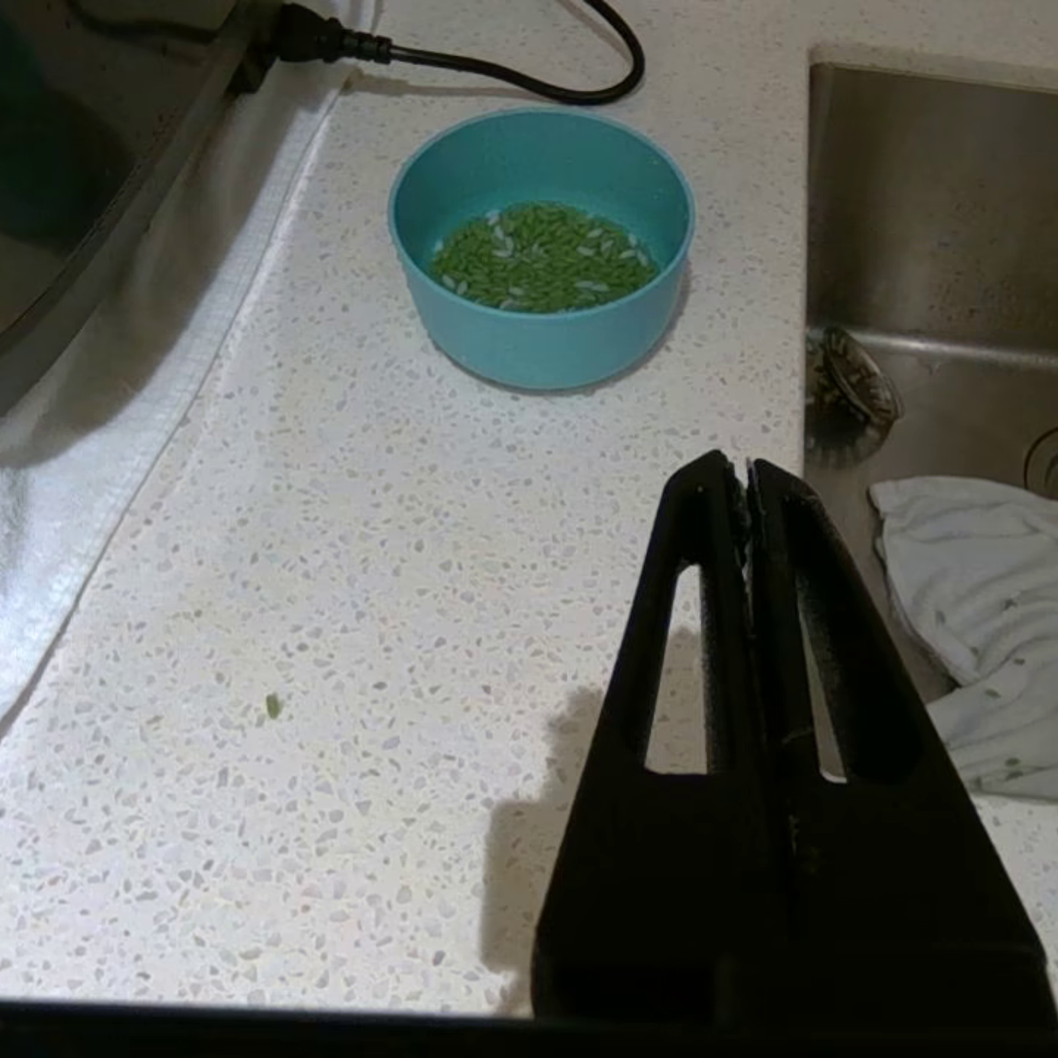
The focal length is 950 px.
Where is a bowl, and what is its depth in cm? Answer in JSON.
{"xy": [541, 241], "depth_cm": 37.7}
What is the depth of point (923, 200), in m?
0.543
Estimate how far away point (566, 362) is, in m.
0.325
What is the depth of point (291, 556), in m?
0.311
